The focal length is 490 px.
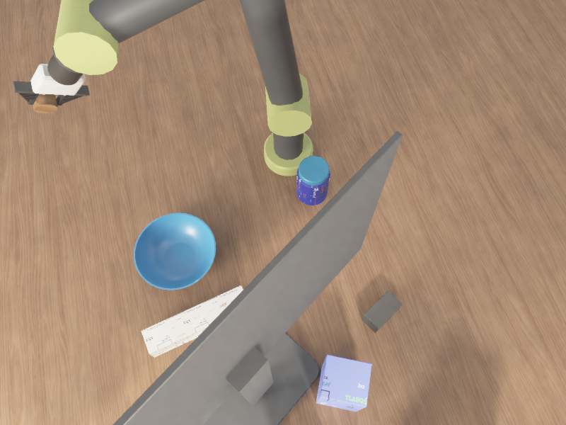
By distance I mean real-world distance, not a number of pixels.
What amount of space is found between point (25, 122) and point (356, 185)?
0.956 m

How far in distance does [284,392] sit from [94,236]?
509mm

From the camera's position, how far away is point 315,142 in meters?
1.130

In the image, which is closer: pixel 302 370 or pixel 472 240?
pixel 302 370

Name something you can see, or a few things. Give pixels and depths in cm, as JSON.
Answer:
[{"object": "bowl", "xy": [175, 251], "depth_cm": 101.5}, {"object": "monitor", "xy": [267, 323], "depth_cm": 63.1}, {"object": "box", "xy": [381, 311], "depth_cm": 92.0}]

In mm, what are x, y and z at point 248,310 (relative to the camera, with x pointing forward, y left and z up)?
(509, 36, -102)

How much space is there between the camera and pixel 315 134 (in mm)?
1139

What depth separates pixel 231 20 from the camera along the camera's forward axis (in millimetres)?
1295

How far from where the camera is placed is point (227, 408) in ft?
2.886

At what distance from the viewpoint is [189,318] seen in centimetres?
91.9

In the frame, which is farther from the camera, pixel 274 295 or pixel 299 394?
pixel 299 394

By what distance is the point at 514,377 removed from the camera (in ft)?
2.973

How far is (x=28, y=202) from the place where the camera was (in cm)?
107.2

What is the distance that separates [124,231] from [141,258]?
0.097m

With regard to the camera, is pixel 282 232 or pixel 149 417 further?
pixel 282 232

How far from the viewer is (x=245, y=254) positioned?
1015 millimetres

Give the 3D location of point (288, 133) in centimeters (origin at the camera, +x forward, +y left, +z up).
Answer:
(95.5, -1.0, 15.4)

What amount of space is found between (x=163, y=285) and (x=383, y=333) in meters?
0.436
